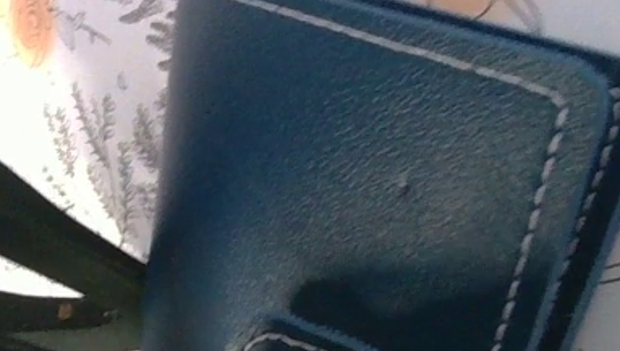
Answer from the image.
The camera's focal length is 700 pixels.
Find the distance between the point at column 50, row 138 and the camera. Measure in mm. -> The point at column 50, row 138 sits about 191 mm away.
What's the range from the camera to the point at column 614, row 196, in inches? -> 3.2 in from the camera.
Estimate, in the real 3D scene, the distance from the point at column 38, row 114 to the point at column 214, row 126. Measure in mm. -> Around 106 mm, point to point.
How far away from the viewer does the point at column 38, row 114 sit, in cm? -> Roughly 19.5 cm from the viewpoint.
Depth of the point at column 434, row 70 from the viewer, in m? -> It's about 0.085 m away.
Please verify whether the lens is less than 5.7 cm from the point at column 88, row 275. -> No.
